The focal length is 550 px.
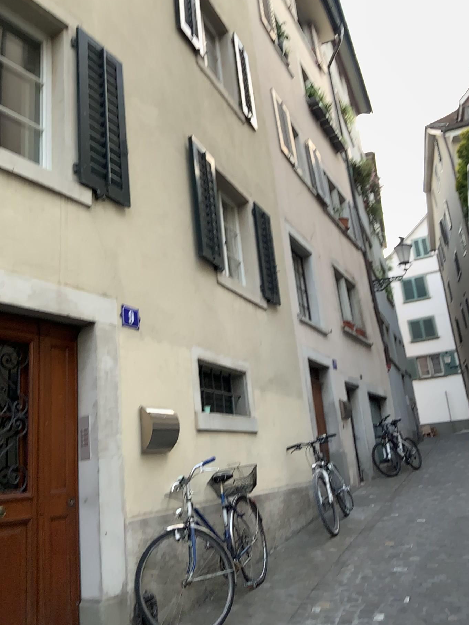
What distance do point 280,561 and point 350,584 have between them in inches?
37.1

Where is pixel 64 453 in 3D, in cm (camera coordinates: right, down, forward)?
(-110, 91, 357)

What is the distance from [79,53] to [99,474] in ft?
10.4

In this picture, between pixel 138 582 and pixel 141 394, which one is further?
pixel 141 394

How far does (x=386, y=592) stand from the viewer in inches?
156

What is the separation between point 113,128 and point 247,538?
3478mm

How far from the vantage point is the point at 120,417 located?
12.5ft

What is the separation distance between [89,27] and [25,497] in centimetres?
360

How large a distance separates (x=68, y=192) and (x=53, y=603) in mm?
2590

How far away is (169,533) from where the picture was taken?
12.3 feet

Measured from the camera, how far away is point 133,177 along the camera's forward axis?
457cm

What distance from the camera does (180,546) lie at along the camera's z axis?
12.8 ft

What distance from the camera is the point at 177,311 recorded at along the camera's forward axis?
4.86 metres

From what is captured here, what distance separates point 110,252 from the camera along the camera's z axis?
13.5 feet

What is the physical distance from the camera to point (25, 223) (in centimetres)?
347

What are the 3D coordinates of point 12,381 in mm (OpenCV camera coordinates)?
(-1356, 420, 3392)

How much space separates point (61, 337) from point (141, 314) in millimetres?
737

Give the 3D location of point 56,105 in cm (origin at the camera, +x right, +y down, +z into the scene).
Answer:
(-133, -155, 414)

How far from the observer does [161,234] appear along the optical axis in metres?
4.86
